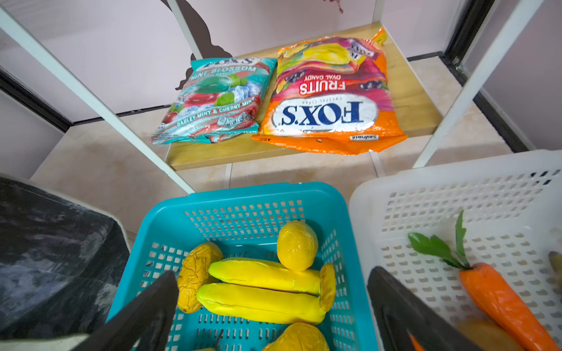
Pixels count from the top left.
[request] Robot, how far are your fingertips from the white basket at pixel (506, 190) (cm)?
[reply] The white basket at pixel (506, 190) sits 28.7 centimetres from the gripper's fingertips.
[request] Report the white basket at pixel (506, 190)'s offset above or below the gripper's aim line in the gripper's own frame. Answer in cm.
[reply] The TCP, moving up or down in the end effector's frame to center on the white basket at pixel (506, 190), needs to go 3.2 centimetres down.
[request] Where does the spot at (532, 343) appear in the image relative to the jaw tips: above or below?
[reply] The spot at (532, 343) appears below the jaw tips in the image.
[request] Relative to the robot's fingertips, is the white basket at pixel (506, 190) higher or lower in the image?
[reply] In the image, the white basket at pixel (506, 190) appears higher than the robot's fingertips.
